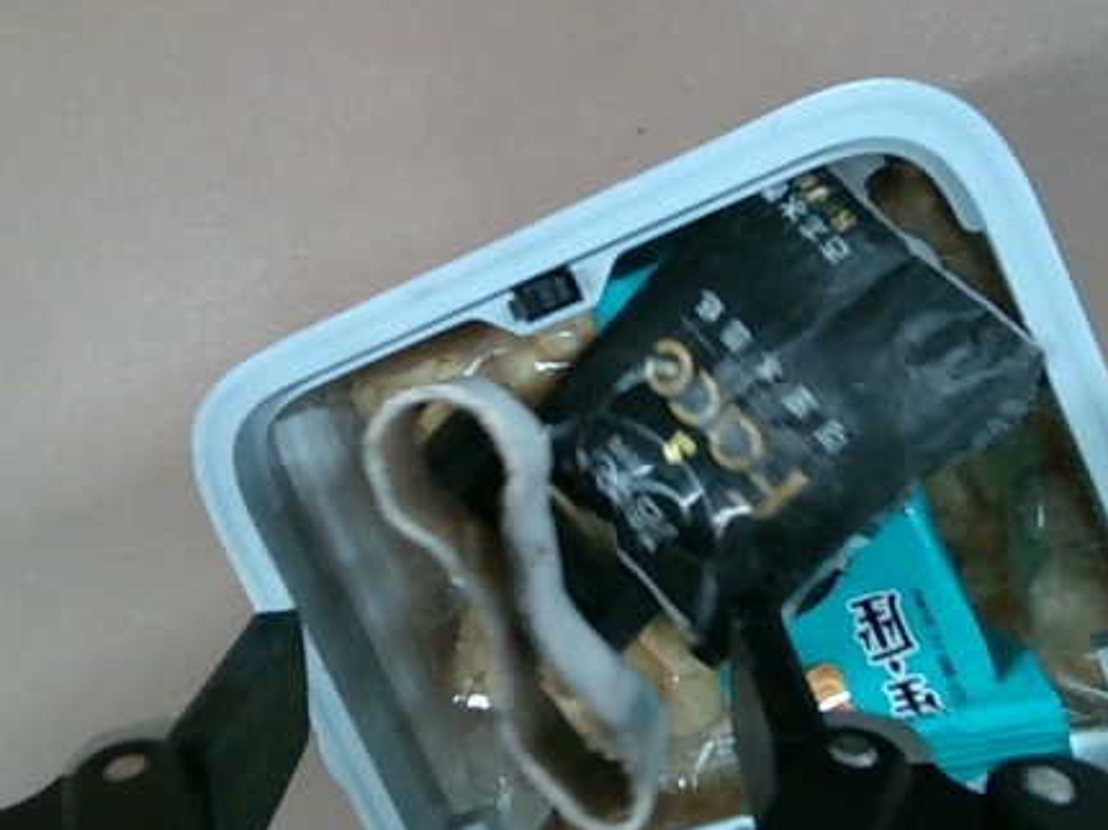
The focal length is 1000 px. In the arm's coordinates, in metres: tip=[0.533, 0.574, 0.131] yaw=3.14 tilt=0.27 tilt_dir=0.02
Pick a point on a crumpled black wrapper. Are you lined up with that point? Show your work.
Crumpled black wrapper: at (780, 407)
Where the gripper would land: (523, 637)
Error right in the image ≈ 0.043 m
Error up in the image ≈ 0.042 m
Image right, in the arm's axes = (cos(yaw), sin(yaw)) = (cos(3.14), sin(3.14)) = (-1.000, 0.002)
Image up, in the arm's axes = (-sin(yaw), cos(yaw)) = (-0.002, -1.000)
Move = error right * image right + error up * image up = 0.043 * (-1.000, 0.002) + 0.042 * (-0.002, -1.000) = (-0.043, -0.042) m
New position = tip + move = (0.533, 0.574) + (-0.043, -0.042) = (0.490, 0.532) m
Distance to move = sqrt((-0.043)^2 + (-0.042)^2) = 0.060 m
Lined up (within 0.02 m)? 0.060 >= 0.02, so no
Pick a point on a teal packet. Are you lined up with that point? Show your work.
Teal packet: at (924, 641)
Where the gripper would land: (523, 637)
Error right in the image ≈ 0.065 m
Error up in the image ≈ -0.001 m
Image right, in the arm's axes = (cos(yaw), sin(yaw)) = (cos(3.14), sin(3.14)) = (-1.000, 0.002)
Image up, in the arm's axes = (-sin(yaw), cos(yaw)) = (-0.002, -1.000)
Move = error right * image right + error up * image up = 0.065 * (-1.000, 0.002) + (-0.001) * (-0.002, -1.000) = (-0.065, 0.001) m
New position = tip + move = (0.533, 0.574) + (-0.065, 0.001) = (0.468, 0.575) m
Distance to move = sqrt((-0.065)^2 + 0.001^2) = 0.065 m
Lined up (within 0.02 m)? 0.065 >= 0.02, so no
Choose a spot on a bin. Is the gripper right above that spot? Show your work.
Bin: at (525, 743)
Where the gripper would land: (523, 637)
Error right in the image ≈ 0.000 m
Error up in the image ≈ -0.020 m
Image right, in the arm's axes = (cos(yaw), sin(yaw)) = (cos(3.14), sin(3.14)) = (-1.000, 0.002)
Image up, in the arm's axes = (-sin(yaw), cos(yaw)) = (-0.002, -1.000)
Move = error right * image right + error up * image up = 0.000 * (-1.000, 0.002) + (-0.020) * (-0.002, -1.000) = (0.000, 0.020) m
New position = tip + move = (0.533, 0.574) + (0.000, 0.020) = (0.533, 0.594) m
Distance to move = sqrt(0.000^2 + 0.020^2) = 0.02000 m
Lined up (within 0.02 m)? 0.02000 >= 0.02, so no
